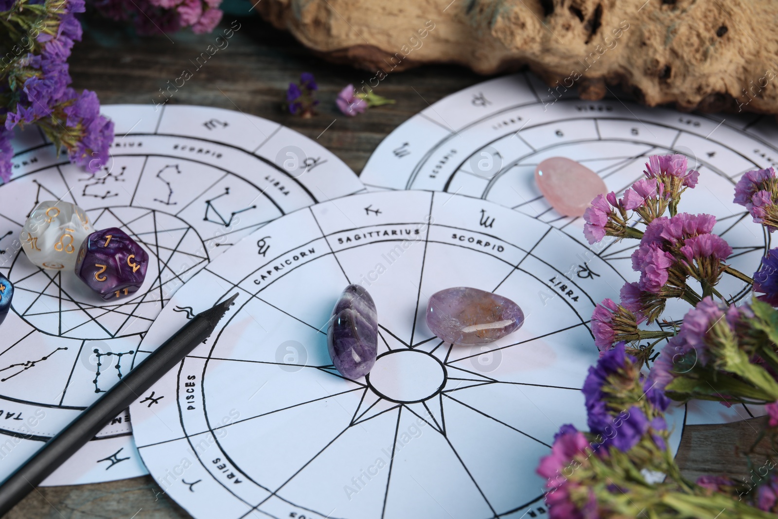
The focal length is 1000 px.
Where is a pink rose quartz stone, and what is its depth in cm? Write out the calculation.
Position in the image: (568, 185)
Edge pixels: (535, 169), (593, 198)
Size in the image = sqrt((593 - 535)^2 + (198 - 169)^2) = 65 px
Physical size: about 2.1 cm
Distance = focal length * physical size / size in the image = 1000 * 2.1 / 65 = 32.3 cm
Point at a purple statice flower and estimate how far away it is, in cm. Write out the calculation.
Position in the image: (618, 421)
Edge pixels: (601, 356), (635, 444)
Size in the image = sqrt((635 - 601)^2 + (444 - 356)^2) = 94 px
Physical size: about 2.1 cm
Distance = focal length * physical size / size in the image = 1000 * 2.1 / 94 = 22.3 cm
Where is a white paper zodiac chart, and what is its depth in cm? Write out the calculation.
Position in the image: (591, 136)
Edge pixels: (395, 130), (768, 236)
Size in the image = sqrt((768 - 395)^2 + (236 - 130)^2) = 388 px
Physical size: about 13.5 cm
Distance = focal length * physical size / size in the image = 1000 * 13.5 / 388 = 34.8 cm
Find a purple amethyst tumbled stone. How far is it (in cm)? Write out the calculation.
Position in the image: (471, 316)
Edge pixels: (427, 313), (523, 318)
Size in the image = sqrt((523 - 427)^2 + (318 - 313)^2) = 96 px
Physical size: about 2.7 cm
Distance = focal length * physical size / size in the image = 1000 * 2.7 / 96 = 28.1 cm
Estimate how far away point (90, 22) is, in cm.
40.7
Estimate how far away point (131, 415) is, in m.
0.263
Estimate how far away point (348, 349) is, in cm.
26.6
